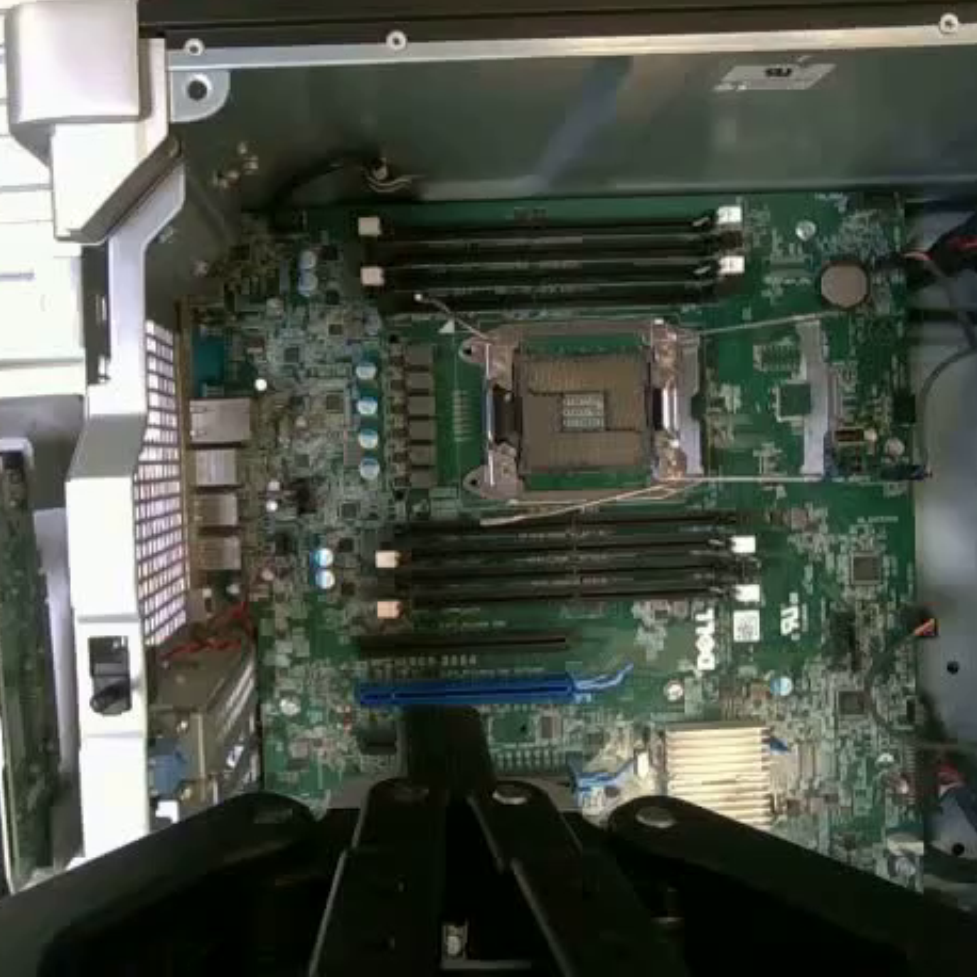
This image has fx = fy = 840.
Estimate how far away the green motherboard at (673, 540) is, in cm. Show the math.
Real size ~ 28.6 cm
Endpoints: (242, 546), (912, 538)
Size in the image = sqrt((912 - 242)**2 + (546 - 538)**2) = 670 px
Distance = focal length * real size / size in the image = 840 * 28.6 / 670 = 35.9 cm
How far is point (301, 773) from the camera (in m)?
0.361
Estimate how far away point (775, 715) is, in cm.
35.8
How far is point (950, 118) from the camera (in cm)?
27.8
